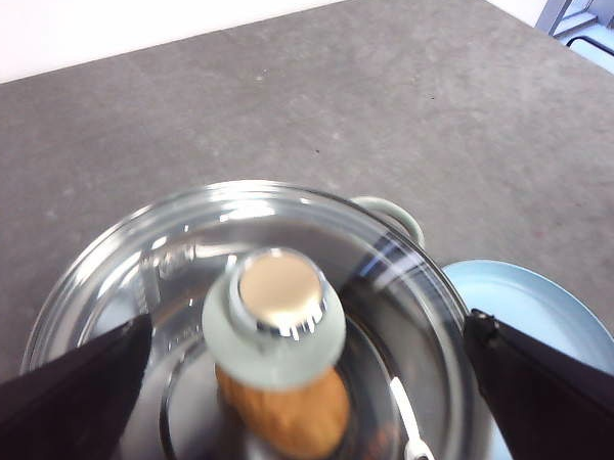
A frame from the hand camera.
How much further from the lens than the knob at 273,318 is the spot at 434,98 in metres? Close to 0.479 m.
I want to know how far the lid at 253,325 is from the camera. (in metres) Looks like 0.210 m.
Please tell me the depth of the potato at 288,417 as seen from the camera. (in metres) Around 0.271 m.
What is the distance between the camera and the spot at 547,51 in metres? It's roughly 0.834 m from the lens.
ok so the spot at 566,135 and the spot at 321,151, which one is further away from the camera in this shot The spot at 566,135 lies farther out.
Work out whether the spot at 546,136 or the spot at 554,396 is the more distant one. The spot at 546,136 is the farther one.
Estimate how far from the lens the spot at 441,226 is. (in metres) The spot at 441,226 sits about 0.525 m away.
